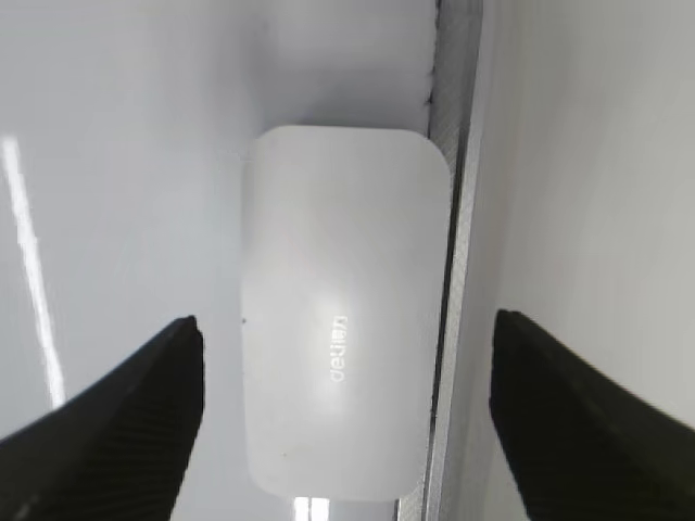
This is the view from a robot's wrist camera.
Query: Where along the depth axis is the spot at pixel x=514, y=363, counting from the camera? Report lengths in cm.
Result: Approx. 11 centimeters
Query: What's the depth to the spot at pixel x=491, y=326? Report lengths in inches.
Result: Approx. 8 inches
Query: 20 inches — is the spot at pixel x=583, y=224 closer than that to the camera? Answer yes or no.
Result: Yes
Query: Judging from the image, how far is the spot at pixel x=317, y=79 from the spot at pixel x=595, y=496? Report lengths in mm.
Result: Approx. 138 millimeters
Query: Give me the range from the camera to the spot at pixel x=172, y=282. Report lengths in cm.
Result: Approx. 20 centimeters
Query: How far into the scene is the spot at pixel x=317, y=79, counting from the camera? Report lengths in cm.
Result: Approx. 17 centimeters
